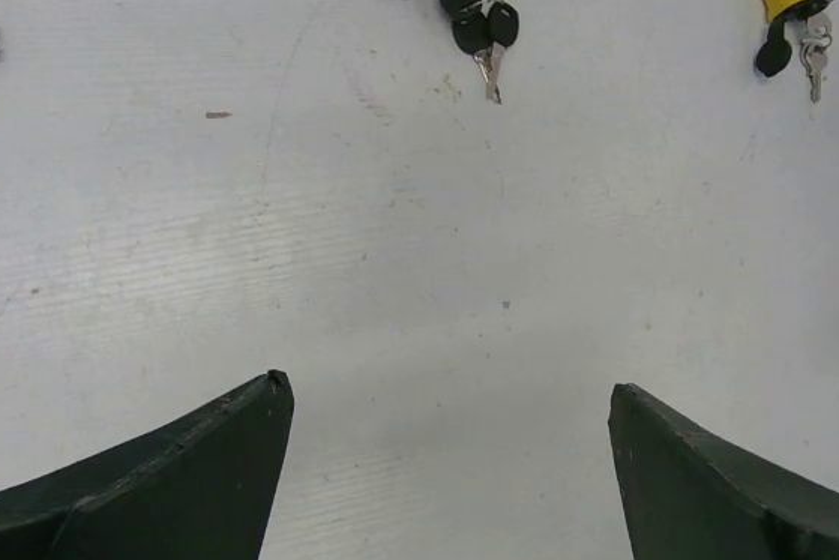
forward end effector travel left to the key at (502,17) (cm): 28.4
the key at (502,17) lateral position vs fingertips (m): right: 0.020
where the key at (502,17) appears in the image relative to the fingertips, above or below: above
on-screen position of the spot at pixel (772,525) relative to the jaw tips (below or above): below
